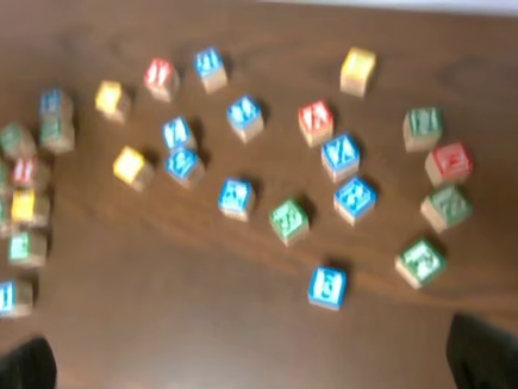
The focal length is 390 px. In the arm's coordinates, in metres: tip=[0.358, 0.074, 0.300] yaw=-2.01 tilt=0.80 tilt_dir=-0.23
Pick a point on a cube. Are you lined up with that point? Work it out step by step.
Cube: pixel (420, 263)
Going straight down, the gripper lands at: (303, 354)
Offset right in the image ≈ 0.112 m
Offset up in the image ≈ 0.079 m
Image right, in the arm's axes = (cos(yaw), sin(yaw)) = (cos(-2.01), sin(-2.01)) = (-0.425, -0.905)
Image up, in the arm's axes = (-sin(yaw), cos(yaw)) = (0.905, -0.425)
Move = offset right * image right + offset up * image up = 0.112 * (-0.425, -0.905) + 0.079 * (0.905, -0.425) = (0.024, -0.135) m
New position = tip + move = (0.358, 0.074) + (0.024, -0.135) = (0.382, -0.061) m
Distance to move = sqrt(0.024^2 + (-0.135)^2) = 0.137 m
Lined up (within 0.02 m)? 0.137 >= 0.02, so no
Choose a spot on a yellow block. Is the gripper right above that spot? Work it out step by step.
Yellow block: pixel (359, 63)
Going straight down, the gripper lands at: (303, 354)
Offset right in the image ≈ 0.079 m
Offset up in the image ≈ 0.302 m
Image right, in the arm's axes = (cos(yaw), sin(yaw)) = (cos(-2.01), sin(-2.01)) = (-0.425, -0.905)
Image up, in the arm's axes = (-sin(yaw), cos(yaw)) = (0.905, -0.425)
Move = offset right * image right + offset up * image up = 0.079 * (-0.425, -0.905) + 0.302 * (0.905, -0.425) = (0.240, -0.200) m
New position = tip + move = (0.358, 0.074) + (0.240, -0.200) = (0.598, -0.126) m
Distance to move = sqrt(0.240^2 + (-0.200)^2) = 0.312 m
Lined up (within 0.02 m)? 0.312 >= 0.02, so no
